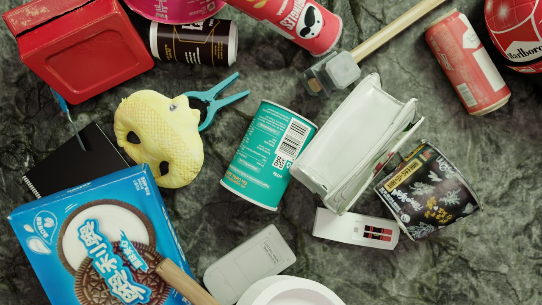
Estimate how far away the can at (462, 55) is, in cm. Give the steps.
Endpoints: (439, 17), (494, 110)
Real span ≈ 17.5 cm
Apparent span = √((494 - 439)² + (110 - 17)²) = 108 px
Focal length ≈ 390 px
Depth = focal length · real span / apparent span = 390 · 17.5 / 108 = 63.2 cm
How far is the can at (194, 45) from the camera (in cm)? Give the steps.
Endpoints: (149, 37), (237, 43)
Real span ≈ 14.0 cm
Apparent span = √((237 - 149)² + (43 - 37)²) = 88 px
Depth = focal length · real span / apparent span = 390 · 14.0 / 88 = 62.0 cm
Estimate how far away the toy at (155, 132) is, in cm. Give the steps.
Endpoints: (158, 92), (158, 186)
Real span ≈ 14.7 cm
Apparent span = 186 - 92 = 94 px
Depth = focal length · real span / apparent span = 390 · 14.7 / 94 = 61.0 cm
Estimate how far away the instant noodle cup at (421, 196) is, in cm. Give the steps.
Endpoints: (423, 139), (481, 210)
Real span ≈ 14.4 cm
Apparent span = √((481 - 423)² + (210 - 139)²) = 92 px
Depth = focal length · real span / apparent span = 390 · 14.4 / 92 = 61.0 cm
